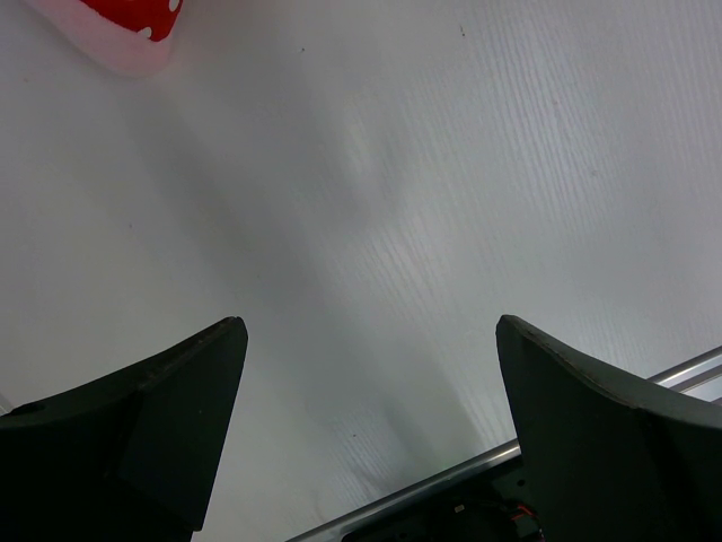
Prompt: Tell me how far into the scene the spot at 414,465 sits, measured from the camera. Give it in inches. Round it. Answer in JSON.
Response: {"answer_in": 13}

Prompt: is the spot at 687,281 behind the spot at 212,101 depth-wise
Answer in JSON.
Response: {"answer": true}

Prompt: is the spot at 70,420 nearer to camera compared to the spot at 625,47
Answer in JSON.
Response: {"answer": true}

Prompt: Find the real distance, not the image one, between the spot at 246,218 and the spot at 687,281. Give it in inches. Round it. Answer in JSON.
Response: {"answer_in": 12}

